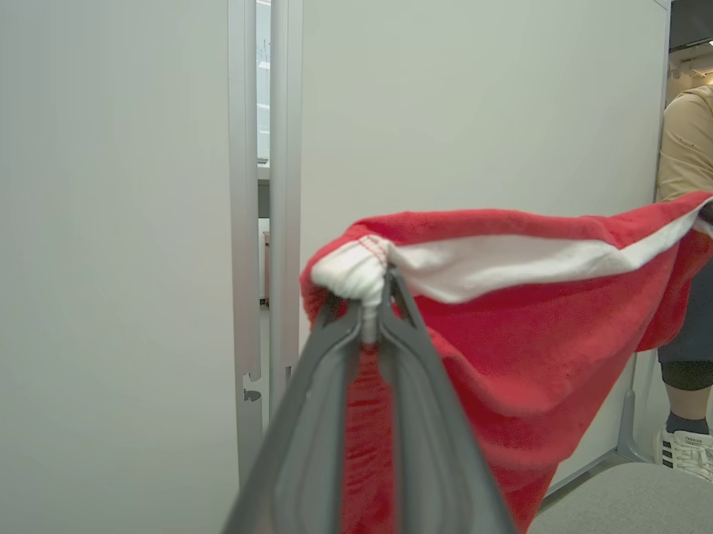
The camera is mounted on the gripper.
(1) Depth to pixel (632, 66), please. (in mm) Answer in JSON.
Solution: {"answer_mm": 827}
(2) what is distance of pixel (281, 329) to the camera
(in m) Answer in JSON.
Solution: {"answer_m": 0.47}
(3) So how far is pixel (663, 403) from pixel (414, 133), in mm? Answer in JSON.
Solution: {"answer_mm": 1019}
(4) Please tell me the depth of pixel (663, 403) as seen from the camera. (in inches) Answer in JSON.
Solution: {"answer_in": 38}
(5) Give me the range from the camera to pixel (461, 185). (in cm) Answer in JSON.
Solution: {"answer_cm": 60}
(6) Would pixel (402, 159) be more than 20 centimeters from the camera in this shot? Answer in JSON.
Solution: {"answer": true}
